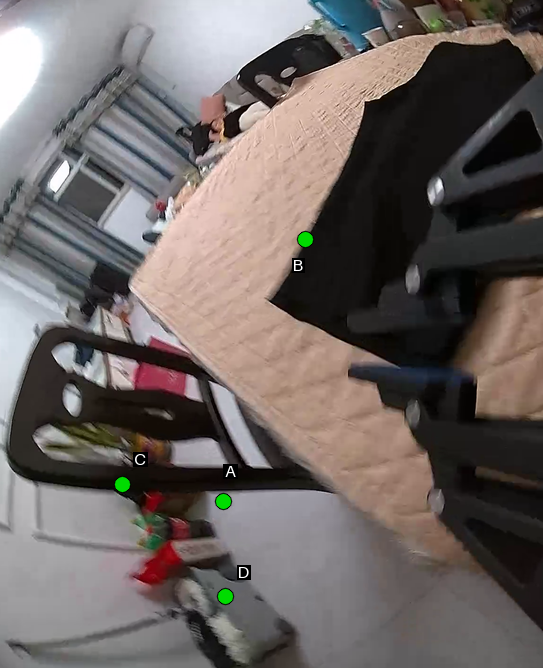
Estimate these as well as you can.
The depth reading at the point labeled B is 26.1 cm.
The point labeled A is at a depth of 113.2 cm.
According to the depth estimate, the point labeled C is 33.4 cm from the camera.
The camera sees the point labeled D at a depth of 70.1 cm.
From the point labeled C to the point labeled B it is 39.5 cm.
